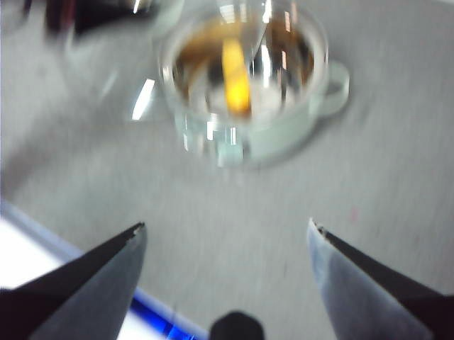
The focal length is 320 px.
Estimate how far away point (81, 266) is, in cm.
9.0
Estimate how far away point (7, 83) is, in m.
0.650
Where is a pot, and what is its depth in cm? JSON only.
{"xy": [266, 130], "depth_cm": 41.7}
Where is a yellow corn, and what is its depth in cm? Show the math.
Pixel: (235, 74)
Opposite edges: (223, 78), (248, 76)
Size in the image = √((248 - 223)² + (78 - 76)²) = 25 px
Physical size ≈ 3.9 cm
Distance from the camera = focal length × physical size / size in the image = 320 × 3.9 / 25 = 49.9 cm
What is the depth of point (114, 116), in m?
0.593
